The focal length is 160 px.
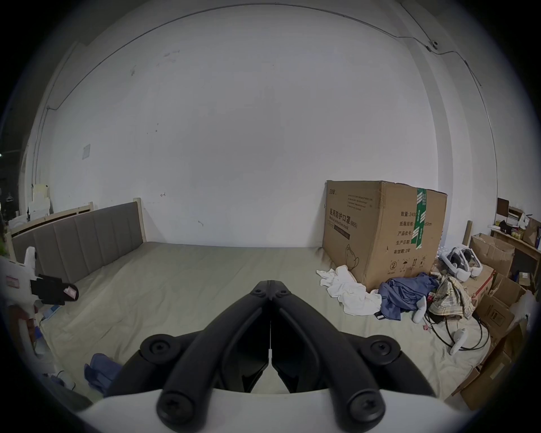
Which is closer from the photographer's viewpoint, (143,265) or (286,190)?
(143,265)

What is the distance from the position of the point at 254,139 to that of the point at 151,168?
0.88 metres

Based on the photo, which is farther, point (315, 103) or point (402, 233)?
point (315, 103)

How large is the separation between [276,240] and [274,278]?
1.449 ft

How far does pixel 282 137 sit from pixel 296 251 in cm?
79.7

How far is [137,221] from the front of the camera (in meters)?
1.05

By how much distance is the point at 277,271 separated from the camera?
0.82 m

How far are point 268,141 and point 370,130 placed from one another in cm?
83.7

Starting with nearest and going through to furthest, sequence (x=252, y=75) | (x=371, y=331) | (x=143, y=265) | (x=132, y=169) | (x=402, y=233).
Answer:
(x=371, y=331)
(x=402, y=233)
(x=143, y=265)
(x=252, y=75)
(x=132, y=169)

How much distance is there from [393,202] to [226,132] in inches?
42.64

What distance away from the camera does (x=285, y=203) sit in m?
1.12

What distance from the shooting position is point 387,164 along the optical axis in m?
1.06

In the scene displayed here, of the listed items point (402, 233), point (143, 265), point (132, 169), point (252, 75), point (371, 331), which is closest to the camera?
point (371, 331)

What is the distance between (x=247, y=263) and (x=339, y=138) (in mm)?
1071

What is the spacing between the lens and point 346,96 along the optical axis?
0.94 m

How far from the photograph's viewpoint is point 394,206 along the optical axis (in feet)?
1.65

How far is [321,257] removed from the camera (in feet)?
3.26

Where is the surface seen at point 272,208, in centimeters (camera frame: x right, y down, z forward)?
(1.6, -6.3, 112.6)

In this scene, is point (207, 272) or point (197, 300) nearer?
point (197, 300)

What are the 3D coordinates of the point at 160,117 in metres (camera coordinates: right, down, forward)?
(-0.908, -0.829, 0.954)

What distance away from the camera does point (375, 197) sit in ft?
1.75

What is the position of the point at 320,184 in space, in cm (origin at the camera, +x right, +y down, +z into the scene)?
(36.1, -23.2, 109.6)

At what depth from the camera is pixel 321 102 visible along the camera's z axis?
0.96 m
